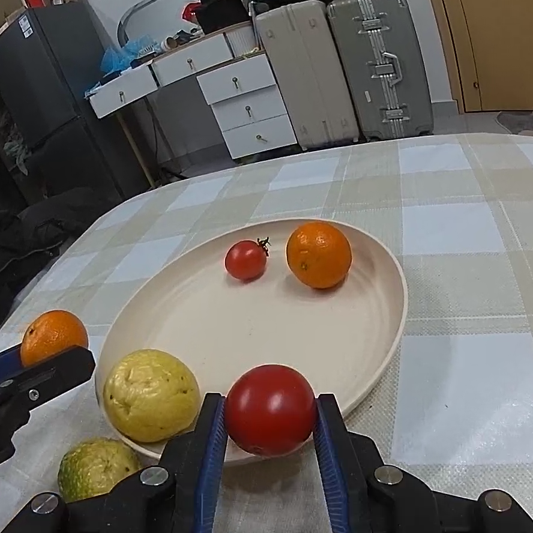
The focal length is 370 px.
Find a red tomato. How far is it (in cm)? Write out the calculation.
Pixel: (269, 406)
Opposite edges: (224, 410), (316, 410)
Size in the image = 316 - 224 = 92 px
Real size ~ 2.8 cm
Distance from the camera = focal length * real size / size in the image = 370 * 2.8 / 92 = 11.3 cm
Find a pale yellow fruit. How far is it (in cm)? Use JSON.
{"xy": [153, 398], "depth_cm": 15.9}
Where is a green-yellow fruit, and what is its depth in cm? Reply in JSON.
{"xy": [96, 463], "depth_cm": 14.3}
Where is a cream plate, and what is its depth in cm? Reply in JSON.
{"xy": [222, 325], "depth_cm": 24.8}
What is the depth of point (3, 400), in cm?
11.7
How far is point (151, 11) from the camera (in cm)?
159.3
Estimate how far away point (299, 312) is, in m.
0.234
